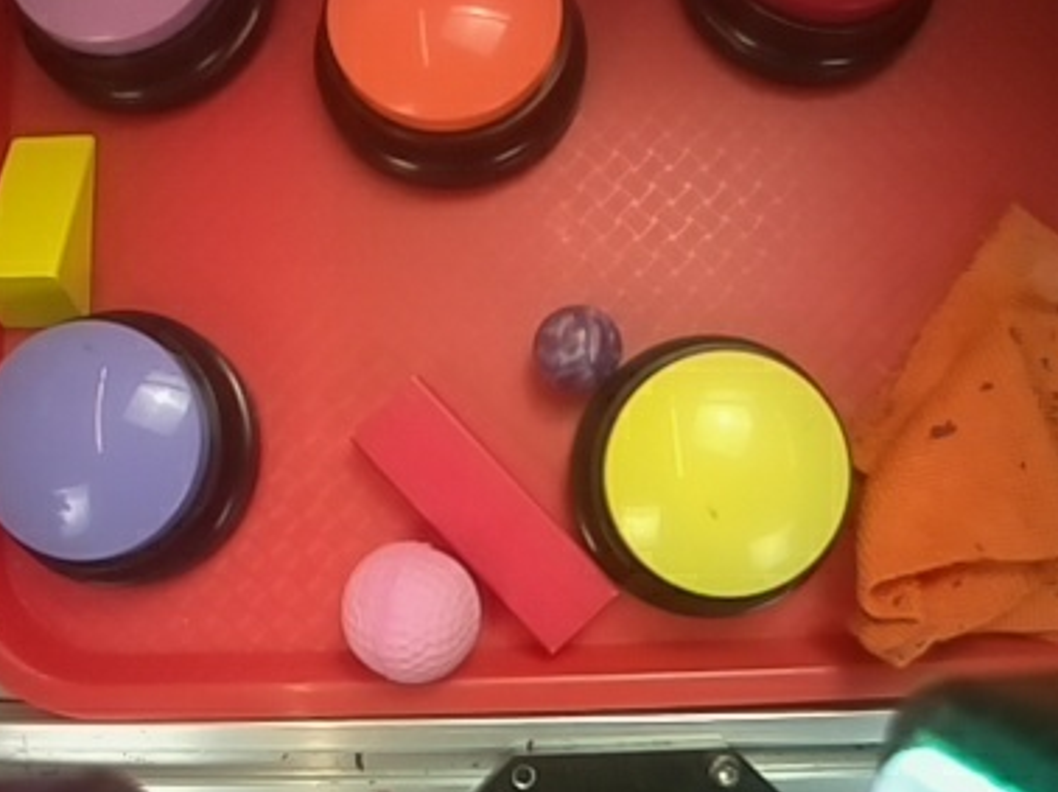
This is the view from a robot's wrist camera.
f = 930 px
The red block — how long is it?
I'd say 3.6 inches.
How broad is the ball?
Best guess: 1.1 inches.
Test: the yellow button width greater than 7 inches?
nope
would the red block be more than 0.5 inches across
yep
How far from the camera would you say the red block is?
Looks like 11.1 inches.
